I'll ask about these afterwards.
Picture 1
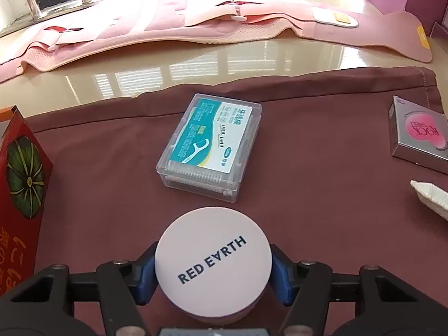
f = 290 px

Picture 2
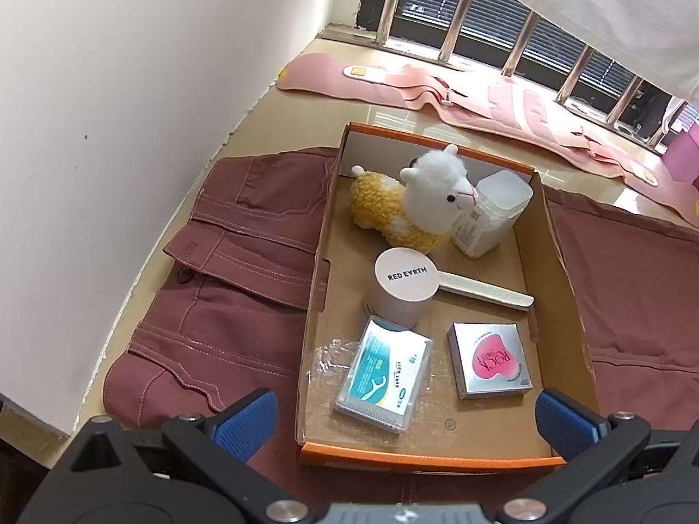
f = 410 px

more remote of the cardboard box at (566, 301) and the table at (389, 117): the table
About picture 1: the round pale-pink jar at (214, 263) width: 5.4 centimetres
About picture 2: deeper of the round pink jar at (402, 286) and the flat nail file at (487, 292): the flat nail file
